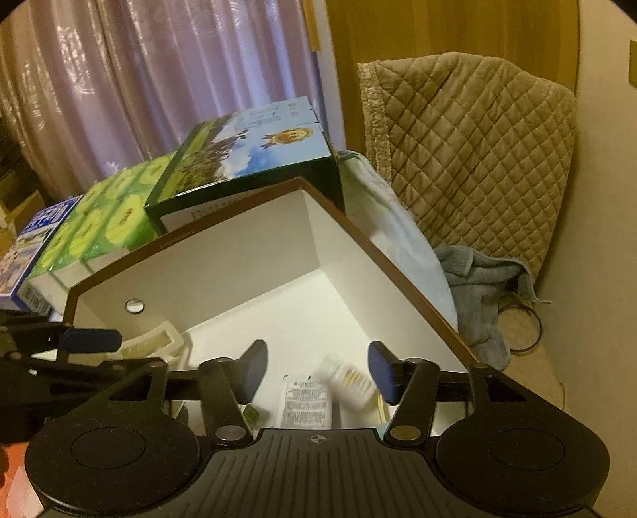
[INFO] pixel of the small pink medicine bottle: No small pink medicine bottle in view.
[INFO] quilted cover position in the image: (478, 140)
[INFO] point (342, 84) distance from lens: 389 millimeters.
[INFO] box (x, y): (239, 271)
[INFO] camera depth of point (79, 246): 301 millimeters.
